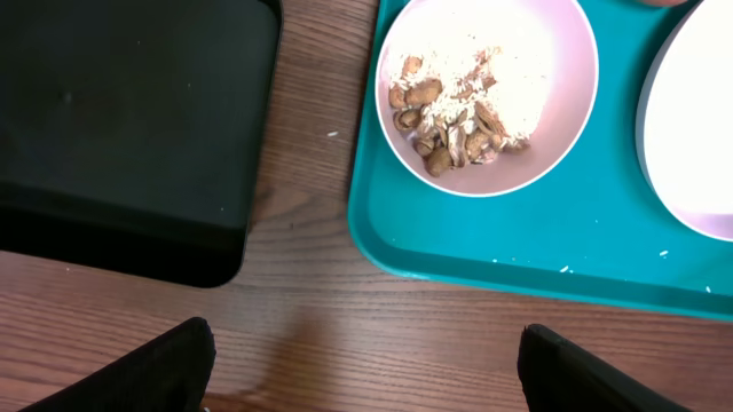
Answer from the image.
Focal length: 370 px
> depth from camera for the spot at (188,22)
Roughly 22.2cm
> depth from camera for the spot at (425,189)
Roughly 26.0cm
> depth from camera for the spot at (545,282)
Roughly 27.6cm
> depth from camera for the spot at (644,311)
Roughly 30.0cm
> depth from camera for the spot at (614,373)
Roughly 6.7cm
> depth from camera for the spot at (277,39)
Roughly 22.7cm
